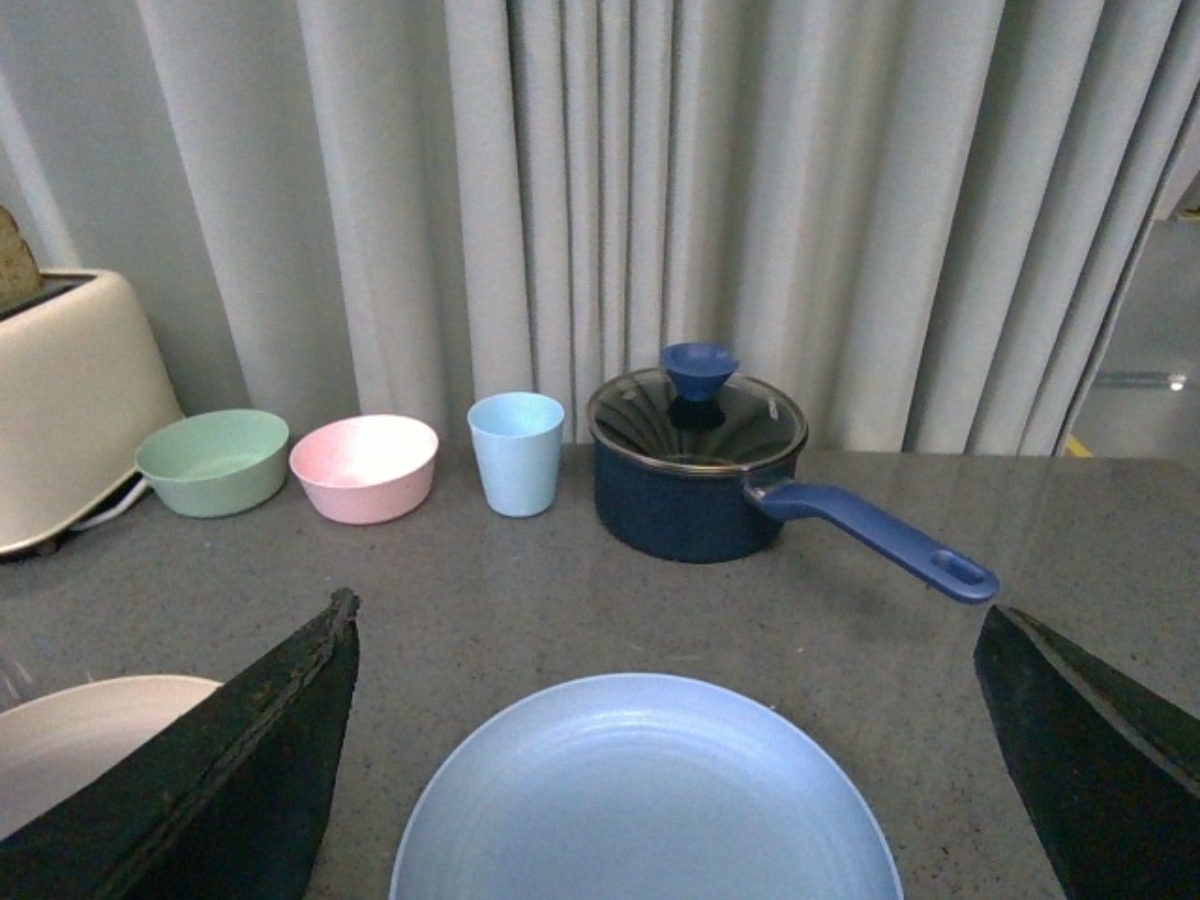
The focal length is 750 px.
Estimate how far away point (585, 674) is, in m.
0.456
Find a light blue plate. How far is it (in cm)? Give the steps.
Location: (645, 797)
Opposite edges: (426, 786), (854, 786)
Size in pixels = 854 - 426 = 428 px
Real size: about 20.4 cm
Depth = focal length * real size / size in pixels = 750 * 20.4 / 428 = 35.7 cm
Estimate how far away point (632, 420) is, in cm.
56.8
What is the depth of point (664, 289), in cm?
63.4
